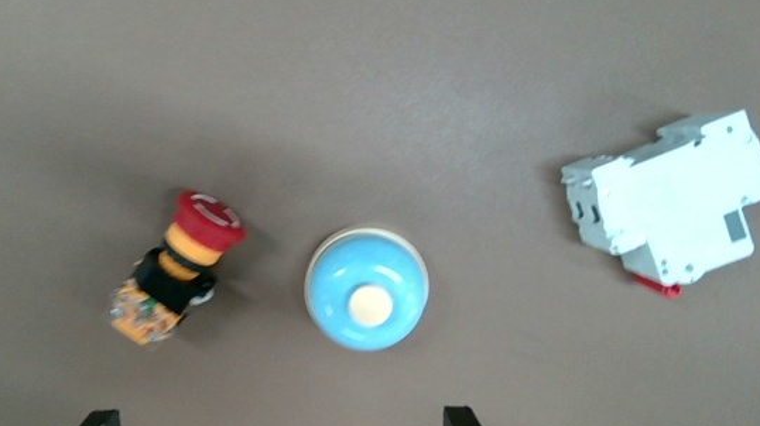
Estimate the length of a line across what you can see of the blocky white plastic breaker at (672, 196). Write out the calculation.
Actual span ≈ 6.7 cm
Edges: (651, 143), (703, 274)
Span in the image = √((703 − 651)² + (274 − 143)²) = 141 px
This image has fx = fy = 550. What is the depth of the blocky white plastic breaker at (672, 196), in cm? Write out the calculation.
Depth = focal length × actual span ÷ span in the image = 550 × 6.7 ÷ 141 = 26.1 cm
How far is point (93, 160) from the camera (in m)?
0.289
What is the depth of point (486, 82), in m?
0.280
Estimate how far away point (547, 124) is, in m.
0.282
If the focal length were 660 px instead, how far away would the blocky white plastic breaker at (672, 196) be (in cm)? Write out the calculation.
Depth = focal length × actual span ÷ span in the image = 660 × 6.7 ÷ 141 = 31.4 cm
